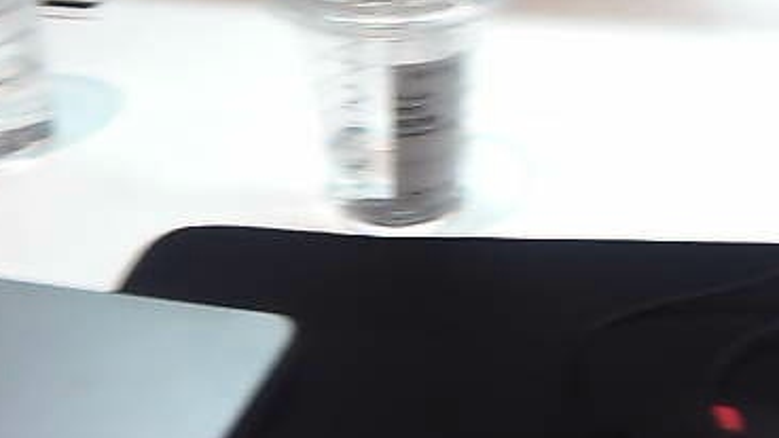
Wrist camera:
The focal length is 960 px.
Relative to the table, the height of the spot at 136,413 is 0.022 m.
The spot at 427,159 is 0.037 m above the table.
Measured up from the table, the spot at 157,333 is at 0.023 m.
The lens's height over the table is 0.223 m.
